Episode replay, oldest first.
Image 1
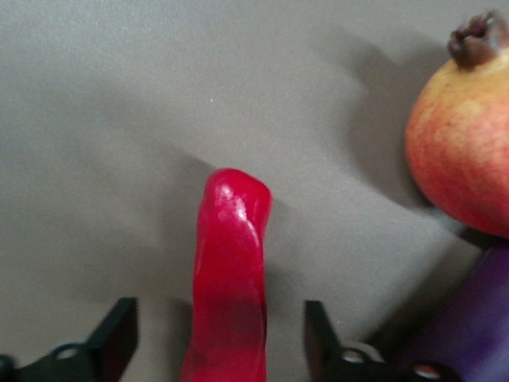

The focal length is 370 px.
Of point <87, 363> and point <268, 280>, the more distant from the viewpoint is point <268, 280>.
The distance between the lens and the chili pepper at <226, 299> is 131mm.
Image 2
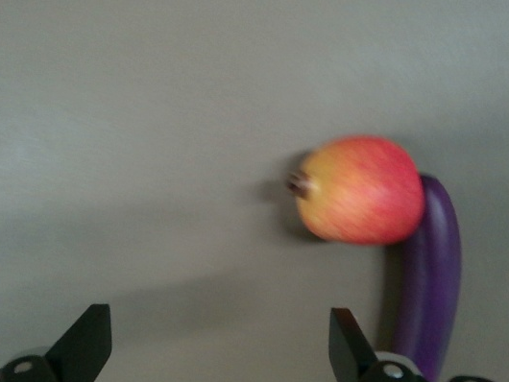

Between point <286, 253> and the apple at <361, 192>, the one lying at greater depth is point <286, 253>.
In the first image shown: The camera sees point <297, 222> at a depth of 175mm.
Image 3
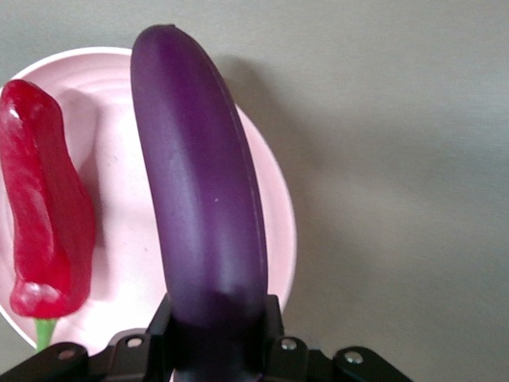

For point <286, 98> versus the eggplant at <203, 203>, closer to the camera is the eggplant at <203, 203>.
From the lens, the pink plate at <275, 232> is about 198mm away.
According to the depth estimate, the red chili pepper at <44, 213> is 186mm from the camera.
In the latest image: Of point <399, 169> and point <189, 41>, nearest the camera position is point <189, 41>.
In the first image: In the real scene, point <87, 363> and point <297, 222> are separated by 104mm, point to point.
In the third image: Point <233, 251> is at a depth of 120mm.
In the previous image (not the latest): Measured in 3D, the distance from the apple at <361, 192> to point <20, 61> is 255mm.
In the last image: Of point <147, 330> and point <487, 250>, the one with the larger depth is point <487, 250>.
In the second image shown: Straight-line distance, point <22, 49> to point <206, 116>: 142mm.
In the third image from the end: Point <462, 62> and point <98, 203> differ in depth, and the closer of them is point <462, 62>.
